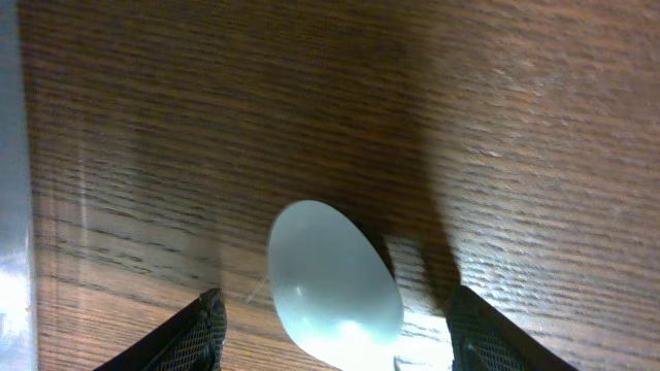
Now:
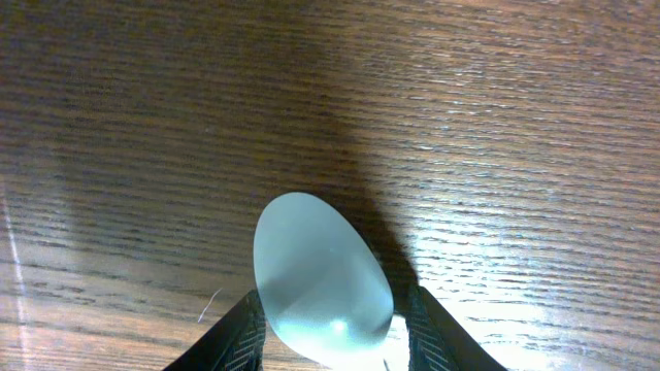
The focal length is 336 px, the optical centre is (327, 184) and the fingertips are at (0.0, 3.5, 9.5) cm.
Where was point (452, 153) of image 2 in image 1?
[521, 162]
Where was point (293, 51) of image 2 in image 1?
[376, 46]
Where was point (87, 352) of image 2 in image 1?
[137, 320]
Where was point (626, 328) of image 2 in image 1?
out of view
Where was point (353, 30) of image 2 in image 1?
[439, 31]
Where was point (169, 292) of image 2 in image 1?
[223, 270]
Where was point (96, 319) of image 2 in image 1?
[150, 289]
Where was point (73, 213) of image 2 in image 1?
[143, 185]
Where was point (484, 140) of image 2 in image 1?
[555, 153]
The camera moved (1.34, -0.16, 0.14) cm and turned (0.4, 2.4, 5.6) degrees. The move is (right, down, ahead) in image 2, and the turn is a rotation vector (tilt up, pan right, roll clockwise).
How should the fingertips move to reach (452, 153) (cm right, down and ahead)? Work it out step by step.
Match in image 1: (521, 162)
Lens distortion: small
Corrected for the turn = (521, 162) rotated by (-0.4, -2.4, -5.6) degrees = (500, 147)
Disparity in x = 500 − 452 = 48 px
Pixels from centre = 500 − 327 = 173 px
Depth = (focal length × move right − pixels from centre × move ahead) ÷ disparity = (336 × 1.34 − 173 × 0.14) ÷ 48 = (450.24 − 24.22) ÷ 48 = 426.02 ÷ 48 = 8.9 cm
Right of the camera = (x − centre x) × depth ÷ focal length = (452 − 327) × 8.9 ÷ 336 = 3.3 cm
Down from the camera = (y − centre y) × depth ÷ focal length = (153 − 184) × 8.9 ÷ 336 = -0.8 cm
From the fingertips = (right, down, depth) − fingertips = (3.3, -0.8, 8.9) − (0.0, 3.5, 9.5) = (3.3, -4.3, -0.6) cm
Would closing now pinch that exact spot? no
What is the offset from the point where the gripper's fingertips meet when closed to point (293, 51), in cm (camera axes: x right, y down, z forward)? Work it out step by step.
Match in image 1: (376, 46)
Lens distortion: small
Corrected for the turn = (376, 46) rotated by (-0.4, -2.4, -5.6) degrees = (348, 46)
Disparity in x = 348 − 293 = 55 px
Pixels from centre = 348 − 327 = 21 px
Depth = (focal length × move right − pixels from centre × move ahead) ÷ disparity = (336 × 1.34 − 21 × 0.14) ÷ 55 = (450.24 − 2.94) ÷ 55 = 447.3 ÷ 55 = 8.1 cm
Right of the camera = (x − centre x) × depth ÷ focal length = (293 − 327) × 8.1 ÷ 336 = -0.8 cm
Down from the camera = (y − centre y) × depth ÷ focal length = (51 − 184) × 8.1 ÷ 336 = -3.2 cm
From the fingertips = (right, down, depth) − fingertips = (-0.8, -3.2, 8.1) − (0.0, 3.5, 9.5) = (-0.8, -6.7, -1.4) cm
Would closing now pinch that exact spot? no
